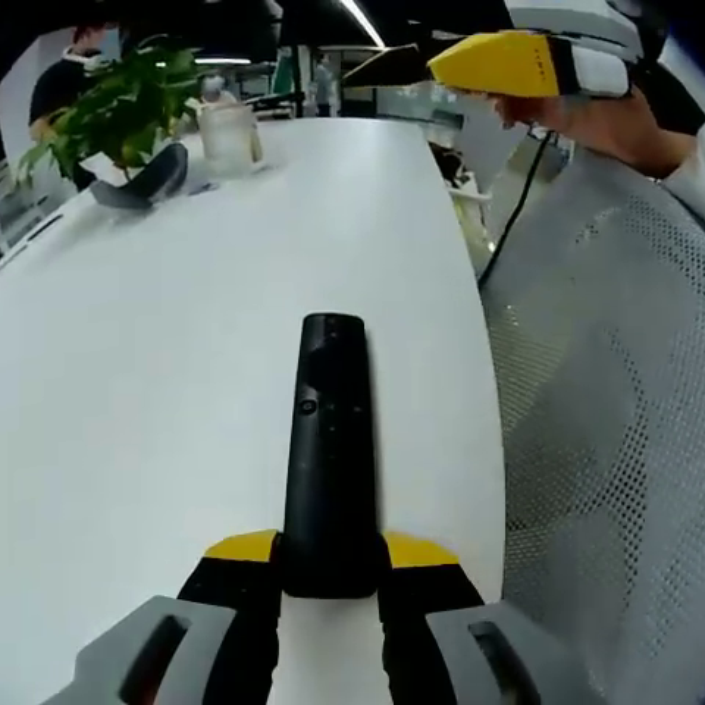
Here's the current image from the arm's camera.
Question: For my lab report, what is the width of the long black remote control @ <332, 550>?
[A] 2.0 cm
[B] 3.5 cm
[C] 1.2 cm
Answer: [B]

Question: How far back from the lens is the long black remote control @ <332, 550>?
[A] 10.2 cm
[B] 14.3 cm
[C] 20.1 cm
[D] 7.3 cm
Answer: [A]

